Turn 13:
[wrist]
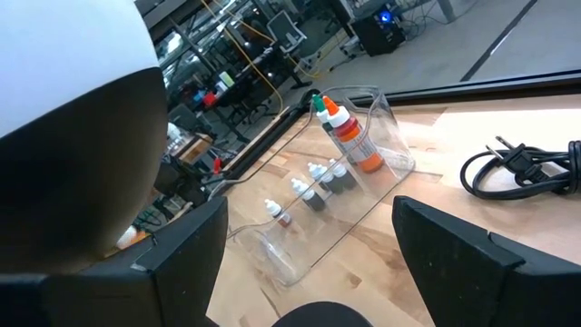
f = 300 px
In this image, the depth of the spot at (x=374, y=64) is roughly 3.51 m.
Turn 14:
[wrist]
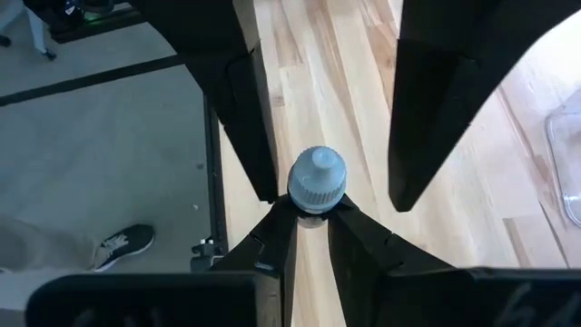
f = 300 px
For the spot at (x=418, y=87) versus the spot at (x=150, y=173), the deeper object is the spot at (x=150, y=173).
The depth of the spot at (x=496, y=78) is 0.07 m.
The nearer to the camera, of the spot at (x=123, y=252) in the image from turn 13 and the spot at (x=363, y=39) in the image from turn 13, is the spot at (x=123, y=252) in the image from turn 13.
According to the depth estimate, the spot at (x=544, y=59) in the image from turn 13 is 1.66 m from the camera.
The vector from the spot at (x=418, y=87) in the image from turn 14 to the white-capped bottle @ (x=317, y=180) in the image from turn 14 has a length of 0.04 m.
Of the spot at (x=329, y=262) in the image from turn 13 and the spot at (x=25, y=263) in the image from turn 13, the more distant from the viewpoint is the spot at (x=329, y=262) in the image from turn 13.
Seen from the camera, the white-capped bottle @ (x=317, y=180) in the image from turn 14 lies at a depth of 0.08 m.
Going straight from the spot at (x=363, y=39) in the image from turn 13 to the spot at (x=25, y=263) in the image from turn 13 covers 3.95 m.
